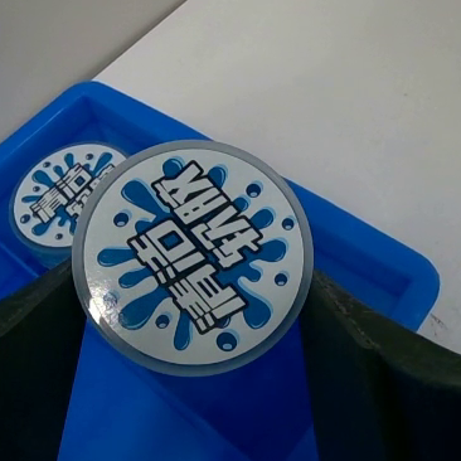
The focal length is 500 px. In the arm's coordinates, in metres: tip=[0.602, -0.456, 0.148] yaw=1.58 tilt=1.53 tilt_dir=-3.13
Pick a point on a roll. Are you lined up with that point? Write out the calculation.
Roll: pixel (192, 250)
Going straight down, the gripper lands at: (192, 277)
Gap right in the image ≈ 0.004 m
Gap up in the image ≈ -0.005 m (as if seen from straight overhead; perspective puts the point's pixel above the landing spot)
Image right, in the arm's axes = (cos(yaw), sin(yaw)) = (cos(1.58), sin(1.58)) = (-0.009, 1.000)
Image up, in the arm's axes = (-sin(yaw), cos(yaw)) = (-1.000, -0.009)
Move = gap right × image right + gap up × image up = 0.004 × (-0.009, 1.000) + (-0.005) × (-1.000, -0.009) = (0.005, 0.004) m
Goal = tip + move = (0.602, -0.456) + (0.005, 0.004) = (0.607, -0.452) m
Distance to move = √(0.005² + 0.004²) = 0.006 m
Lined up (within 0.02 m)? 0.006 < 0.02, so yes
